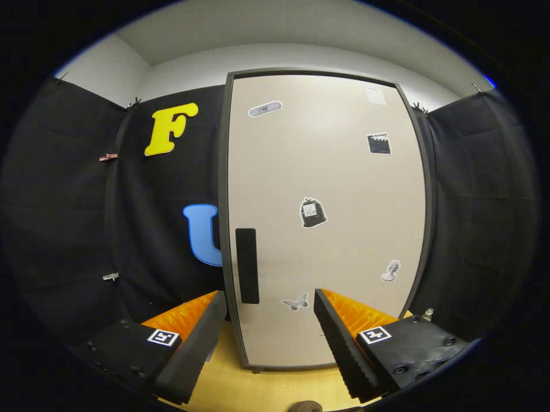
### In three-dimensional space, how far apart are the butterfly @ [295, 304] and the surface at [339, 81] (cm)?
49.2

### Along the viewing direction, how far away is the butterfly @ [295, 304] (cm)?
28.9

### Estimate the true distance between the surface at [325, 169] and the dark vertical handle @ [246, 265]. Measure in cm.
22.2

